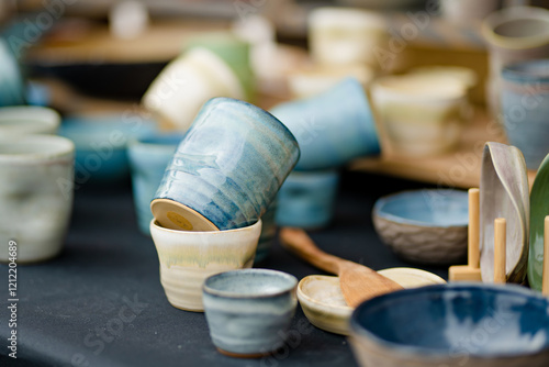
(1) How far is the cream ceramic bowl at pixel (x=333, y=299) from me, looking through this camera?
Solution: About 911 mm
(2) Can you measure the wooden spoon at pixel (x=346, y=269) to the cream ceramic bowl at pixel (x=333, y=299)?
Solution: About 41 mm
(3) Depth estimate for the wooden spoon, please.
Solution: About 944 mm
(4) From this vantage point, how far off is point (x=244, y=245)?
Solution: About 898 mm
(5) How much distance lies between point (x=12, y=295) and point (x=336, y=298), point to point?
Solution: About 267 mm
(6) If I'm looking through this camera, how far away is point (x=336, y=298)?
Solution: About 914 mm
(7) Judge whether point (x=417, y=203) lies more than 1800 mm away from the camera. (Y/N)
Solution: N
